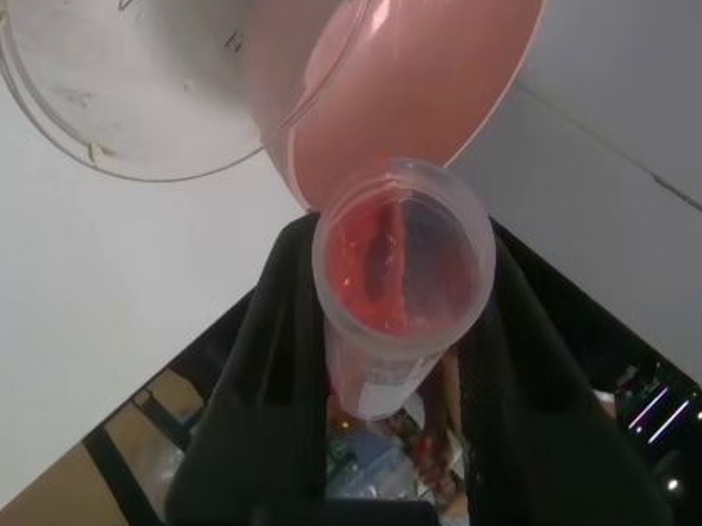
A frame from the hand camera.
Q: Tell me if the point at x=289, y=210 is farther away than the point at x=399, y=79.
a) No
b) Yes
A: b)
Q: Depth check: which is nearer the camera, the point at x=466, y=86 or the point at x=540, y=456?
a) the point at x=466, y=86
b) the point at x=540, y=456
A: b)
Q: Which has more distance from the camera: the point at x=149, y=349 or the point at x=654, y=334?
a) the point at x=654, y=334
b) the point at x=149, y=349
A: a)
Q: At what distance from the camera does the point at x=247, y=183 appear?
a) 166 mm
b) 313 mm
A: b)
